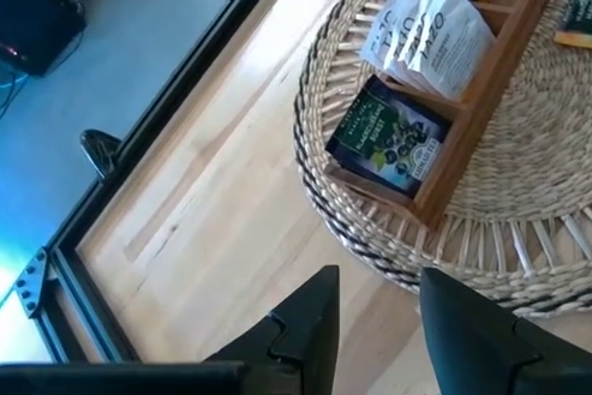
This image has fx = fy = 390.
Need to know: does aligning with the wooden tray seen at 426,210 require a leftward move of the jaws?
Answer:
Nope.
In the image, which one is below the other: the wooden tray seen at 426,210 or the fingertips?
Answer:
The fingertips.
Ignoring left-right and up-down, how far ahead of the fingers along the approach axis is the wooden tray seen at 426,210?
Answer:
About 0.167 meters.
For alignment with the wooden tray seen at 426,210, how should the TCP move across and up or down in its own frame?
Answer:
Right: 0.043 meters and down: 0.034 meters.
